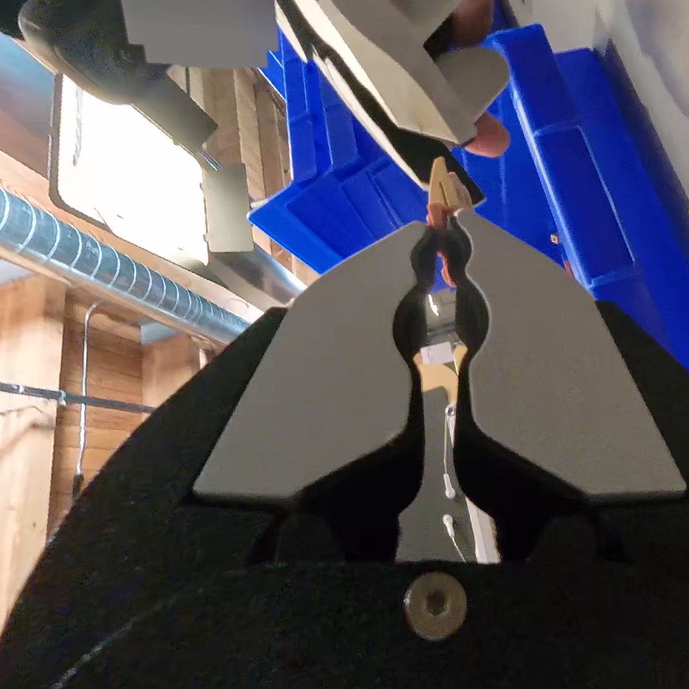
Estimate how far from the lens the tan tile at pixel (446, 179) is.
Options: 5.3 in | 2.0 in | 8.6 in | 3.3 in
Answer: 5.3 in
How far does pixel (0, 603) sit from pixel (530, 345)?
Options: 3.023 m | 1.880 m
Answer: 3.023 m
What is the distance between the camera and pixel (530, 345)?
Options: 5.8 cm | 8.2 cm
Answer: 8.2 cm
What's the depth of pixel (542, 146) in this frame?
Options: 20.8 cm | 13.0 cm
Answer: 20.8 cm
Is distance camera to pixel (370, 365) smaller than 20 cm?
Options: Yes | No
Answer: Yes
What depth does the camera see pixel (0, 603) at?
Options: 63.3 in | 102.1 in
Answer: 102.1 in
